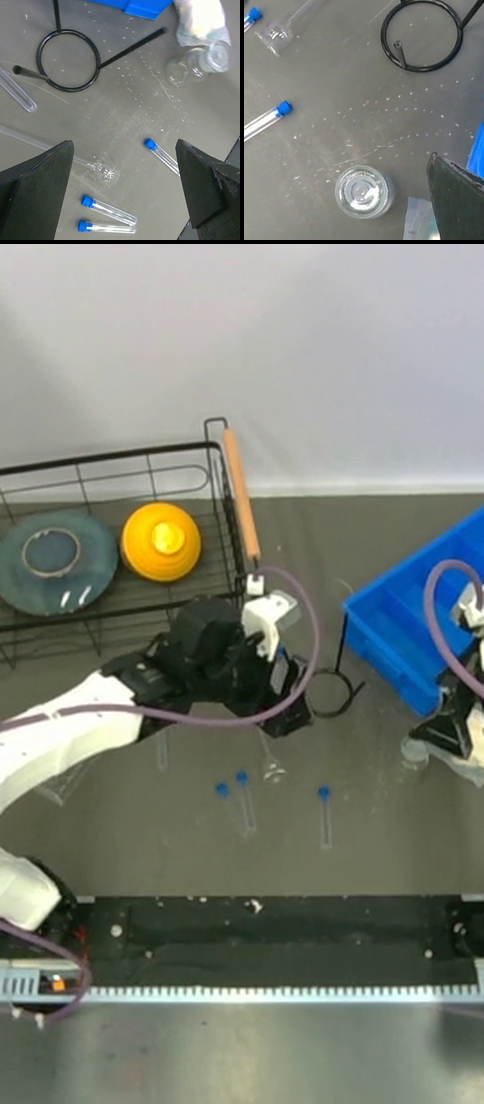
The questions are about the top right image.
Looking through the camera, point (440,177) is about 5 inches away.
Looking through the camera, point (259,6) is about 16 inches away.
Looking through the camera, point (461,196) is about 5 inches away.
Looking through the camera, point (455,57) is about 14 inches away.
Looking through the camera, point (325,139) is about 14 inches away.
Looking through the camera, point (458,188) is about 5 inches away.
